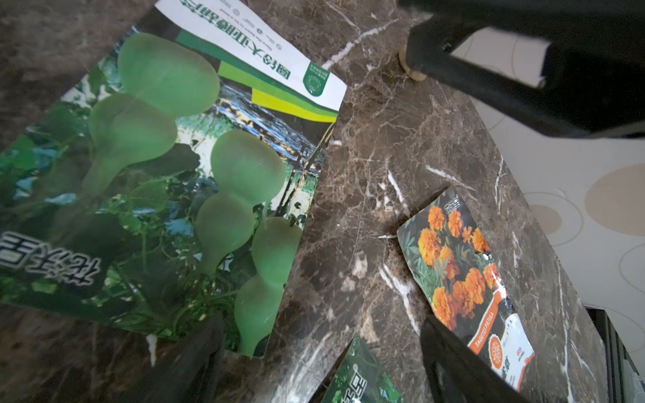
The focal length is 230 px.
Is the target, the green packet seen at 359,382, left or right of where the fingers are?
Right.
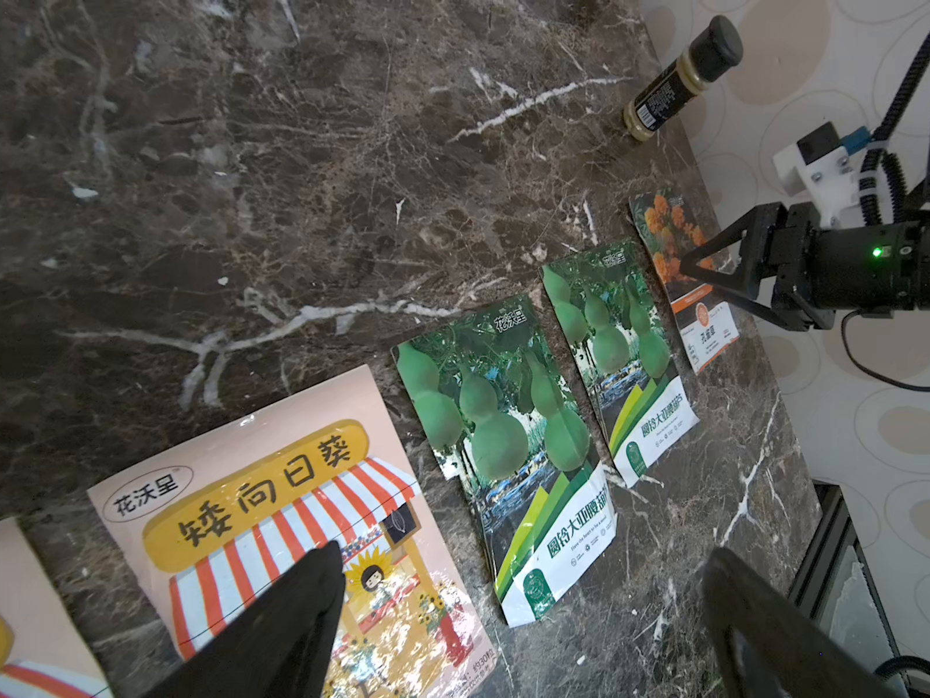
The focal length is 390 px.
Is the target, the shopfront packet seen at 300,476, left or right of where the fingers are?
Left.
